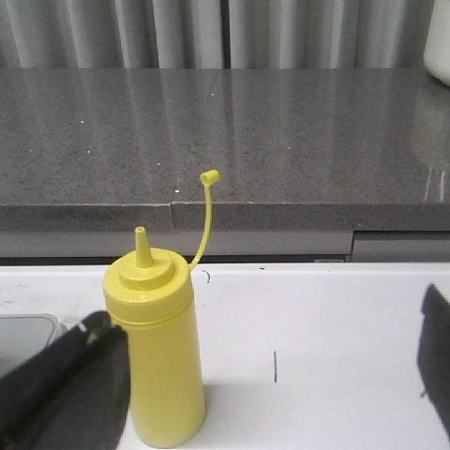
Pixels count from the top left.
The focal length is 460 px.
Looking at this frame, how far are the fingertips from the bottle located at (147, 286)? Answer in a sentence.
The distance separating the bottle located at (147, 286) from the fingertips is 0.212 meters.

